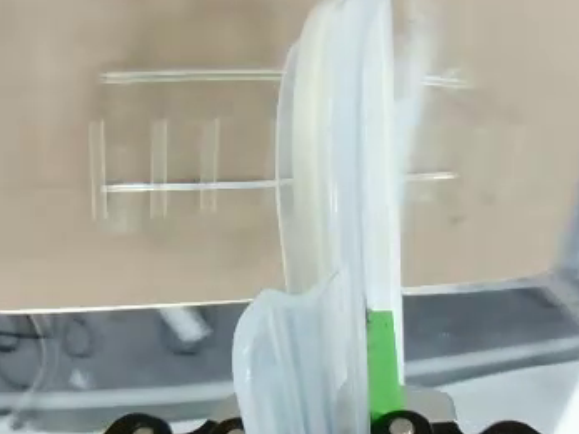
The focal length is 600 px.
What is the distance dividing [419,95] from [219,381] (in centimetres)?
134.3

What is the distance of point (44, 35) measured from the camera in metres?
0.407

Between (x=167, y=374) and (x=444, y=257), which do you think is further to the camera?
(x=167, y=374)

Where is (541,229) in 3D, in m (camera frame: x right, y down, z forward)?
(0.263, 0.013, 0.600)

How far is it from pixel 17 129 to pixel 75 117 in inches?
1.86

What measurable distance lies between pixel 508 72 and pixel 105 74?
0.341m

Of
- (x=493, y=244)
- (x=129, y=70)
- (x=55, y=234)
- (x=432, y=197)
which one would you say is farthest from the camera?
(x=493, y=244)

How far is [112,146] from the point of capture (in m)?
0.456

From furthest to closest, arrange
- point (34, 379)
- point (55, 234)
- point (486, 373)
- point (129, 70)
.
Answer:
point (486, 373) > point (34, 379) > point (55, 234) > point (129, 70)

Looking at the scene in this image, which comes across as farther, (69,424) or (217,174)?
(69,424)

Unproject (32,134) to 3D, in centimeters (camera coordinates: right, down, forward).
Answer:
(-19.7, -6.2, 43.5)

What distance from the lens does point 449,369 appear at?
1957mm

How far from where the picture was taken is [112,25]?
1.368 feet

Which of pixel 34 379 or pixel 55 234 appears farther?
pixel 34 379

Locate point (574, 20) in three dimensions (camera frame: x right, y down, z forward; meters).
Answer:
(0.262, -0.183, 0.501)

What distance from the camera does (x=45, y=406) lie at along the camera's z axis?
5.105 ft

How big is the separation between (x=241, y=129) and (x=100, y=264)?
16.3 cm

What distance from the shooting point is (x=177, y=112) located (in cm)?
45.8

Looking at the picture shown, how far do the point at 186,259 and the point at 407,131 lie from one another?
0.219 metres

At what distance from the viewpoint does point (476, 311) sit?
6.245 ft

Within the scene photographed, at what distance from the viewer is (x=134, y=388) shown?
1.608 m

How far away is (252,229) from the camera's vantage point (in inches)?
20.37

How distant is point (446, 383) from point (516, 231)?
1.475 metres
